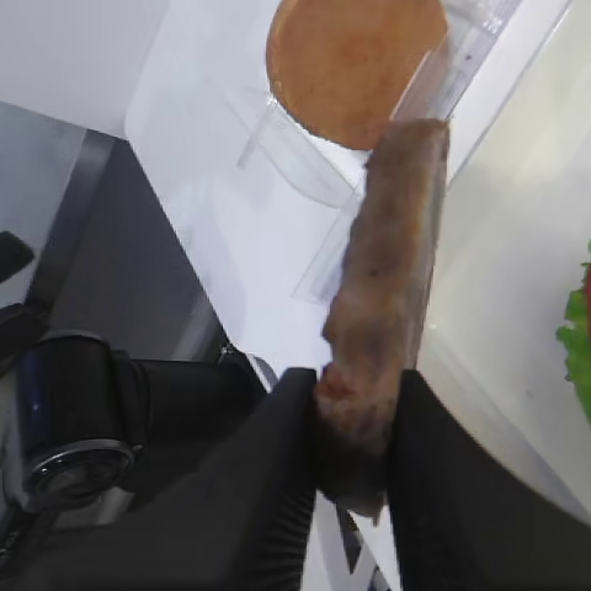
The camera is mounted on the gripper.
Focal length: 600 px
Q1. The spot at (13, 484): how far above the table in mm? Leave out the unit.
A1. 138

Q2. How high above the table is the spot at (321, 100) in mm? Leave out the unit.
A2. 64

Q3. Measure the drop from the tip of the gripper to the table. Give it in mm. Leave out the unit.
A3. 149

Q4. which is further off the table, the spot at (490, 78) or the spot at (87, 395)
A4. spot at (87, 395)

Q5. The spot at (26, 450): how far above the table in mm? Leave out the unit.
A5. 136

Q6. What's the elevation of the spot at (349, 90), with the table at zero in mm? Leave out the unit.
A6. 53

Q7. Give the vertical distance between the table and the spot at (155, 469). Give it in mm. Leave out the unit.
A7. 59

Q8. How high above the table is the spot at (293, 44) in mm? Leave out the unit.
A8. 87

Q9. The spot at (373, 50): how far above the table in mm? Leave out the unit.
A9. 50

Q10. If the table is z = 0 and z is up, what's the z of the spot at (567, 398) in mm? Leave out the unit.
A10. 0

